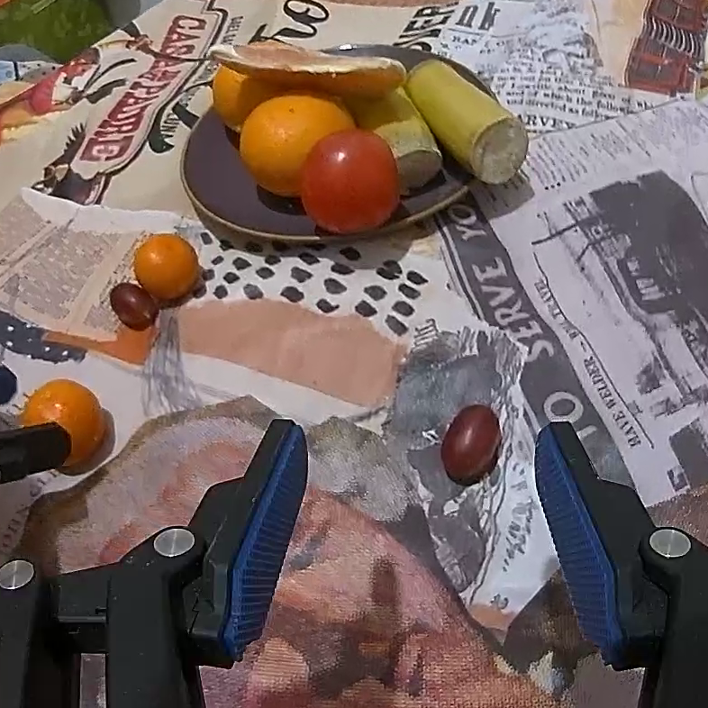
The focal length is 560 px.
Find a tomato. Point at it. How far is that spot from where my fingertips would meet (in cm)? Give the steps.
Where the fingertips would meet: at (421, 454), depth ≈ 12.9 cm
Tomato: at (350, 169), depth ≈ 24.1 cm
Ahead = object depth - fingertip depth = 24.1 - 12.9 = 11.2 cm
Right of the fingertips ≈ -3.0 cm
Down from the fingertips ≈ -9.4 cm
Straight-line distance = √(ahead² + right² + down²) = √(11.2² + (-3.0)² + (-9.4)²) = 14.9 cm
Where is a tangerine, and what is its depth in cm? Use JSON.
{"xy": [65, 405], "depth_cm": 19.4}
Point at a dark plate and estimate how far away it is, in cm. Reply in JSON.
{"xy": [220, 186], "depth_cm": 30.7}
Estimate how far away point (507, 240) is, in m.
0.281
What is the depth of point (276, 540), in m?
0.082
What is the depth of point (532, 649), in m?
0.160
